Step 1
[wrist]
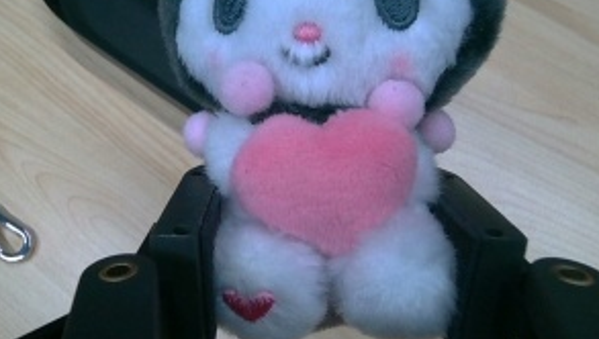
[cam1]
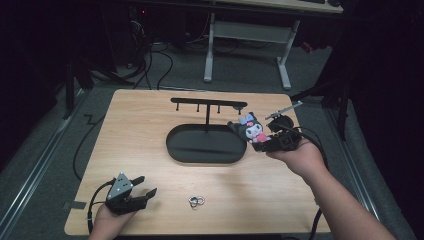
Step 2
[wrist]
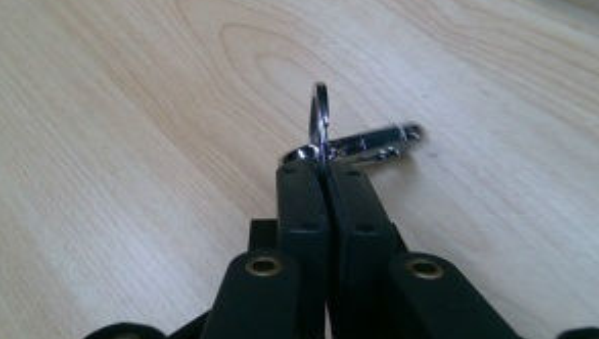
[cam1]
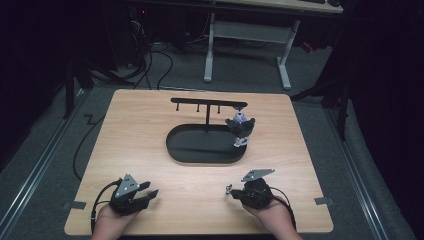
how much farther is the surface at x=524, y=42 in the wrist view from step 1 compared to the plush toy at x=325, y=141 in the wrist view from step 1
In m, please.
About 0.229 m.
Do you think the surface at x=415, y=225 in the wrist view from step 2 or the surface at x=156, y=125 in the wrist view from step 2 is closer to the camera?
The surface at x=415, y=225 in the wrist view from step 2.
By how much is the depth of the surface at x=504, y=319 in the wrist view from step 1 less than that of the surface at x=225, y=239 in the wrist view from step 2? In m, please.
0.070 m.
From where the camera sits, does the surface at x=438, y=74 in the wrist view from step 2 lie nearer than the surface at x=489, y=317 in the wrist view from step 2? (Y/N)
N.
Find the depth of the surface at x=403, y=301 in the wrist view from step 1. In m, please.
About 0.069 m.
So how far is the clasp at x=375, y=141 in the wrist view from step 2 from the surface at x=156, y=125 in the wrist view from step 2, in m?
About 0.081 m.
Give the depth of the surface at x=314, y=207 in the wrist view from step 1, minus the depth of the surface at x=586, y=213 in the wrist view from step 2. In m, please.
-0.063 m.
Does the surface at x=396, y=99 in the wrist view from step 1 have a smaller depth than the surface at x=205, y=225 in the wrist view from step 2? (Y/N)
Y.
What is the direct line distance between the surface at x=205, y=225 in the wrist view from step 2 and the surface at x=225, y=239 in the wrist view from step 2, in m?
About 0.009 m.
